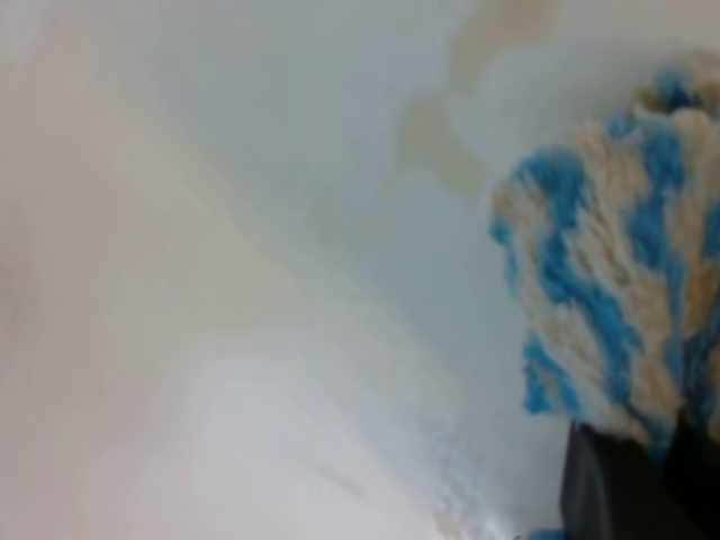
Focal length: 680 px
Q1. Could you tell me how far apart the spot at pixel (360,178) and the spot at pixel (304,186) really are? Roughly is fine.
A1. 14 millimeters

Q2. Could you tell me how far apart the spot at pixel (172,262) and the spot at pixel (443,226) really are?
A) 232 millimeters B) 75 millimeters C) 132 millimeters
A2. B

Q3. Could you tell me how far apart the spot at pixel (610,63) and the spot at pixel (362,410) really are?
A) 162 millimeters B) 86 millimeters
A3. B

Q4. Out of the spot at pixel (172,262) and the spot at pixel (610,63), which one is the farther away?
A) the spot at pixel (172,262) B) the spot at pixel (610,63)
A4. A

